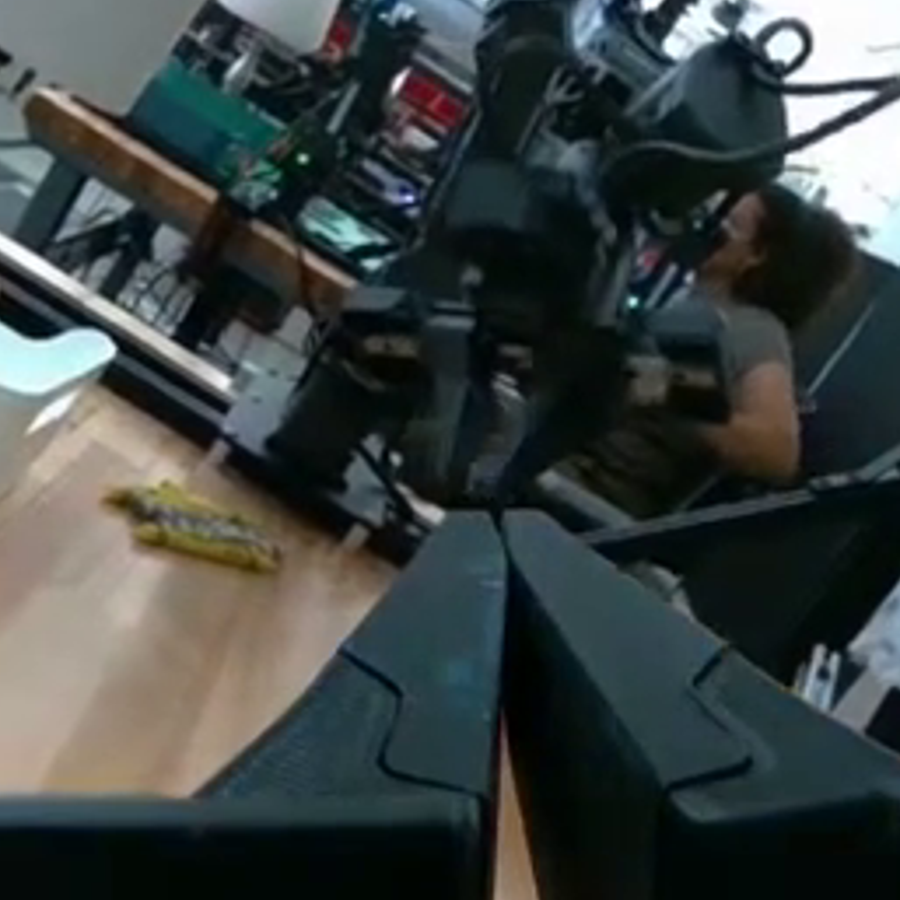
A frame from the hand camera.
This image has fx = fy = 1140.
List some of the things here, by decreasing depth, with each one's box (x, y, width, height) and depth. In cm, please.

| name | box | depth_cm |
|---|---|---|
| green box | [126, 60, 158, 122] | 203.4 |
| small yellow object | [105, 483, 175, 91] | 62.3 |

